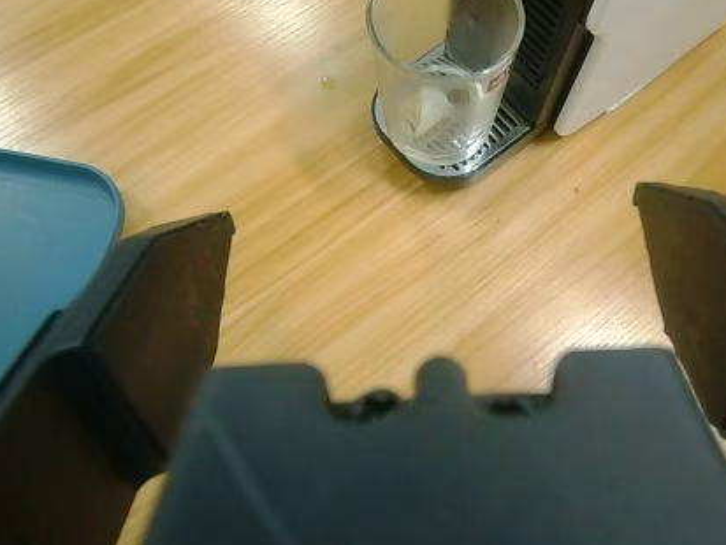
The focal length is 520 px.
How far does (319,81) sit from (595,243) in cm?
20.9

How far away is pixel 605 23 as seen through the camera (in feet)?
0.722

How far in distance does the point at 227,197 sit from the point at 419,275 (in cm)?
12.7

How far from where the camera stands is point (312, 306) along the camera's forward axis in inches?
12.08

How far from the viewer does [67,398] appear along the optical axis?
0.079 meters

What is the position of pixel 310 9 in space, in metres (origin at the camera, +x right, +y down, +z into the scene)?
(-0.037, -0.187, 0.370)

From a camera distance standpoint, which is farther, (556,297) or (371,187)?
(371,187)

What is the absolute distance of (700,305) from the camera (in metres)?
0.087

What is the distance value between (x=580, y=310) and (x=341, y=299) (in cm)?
14.0

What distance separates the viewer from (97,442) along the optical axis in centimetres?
8.4

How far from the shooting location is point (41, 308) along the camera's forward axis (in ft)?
1.031

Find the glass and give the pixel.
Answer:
[445, 60]

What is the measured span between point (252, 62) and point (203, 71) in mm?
33

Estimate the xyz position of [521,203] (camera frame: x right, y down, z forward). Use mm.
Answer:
(99, -44, 317)

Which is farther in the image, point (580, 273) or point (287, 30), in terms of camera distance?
point (287, 30)

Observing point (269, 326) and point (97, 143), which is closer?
point (269, 326)

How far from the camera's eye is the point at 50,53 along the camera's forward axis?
1.209ft

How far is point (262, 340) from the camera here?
303mm
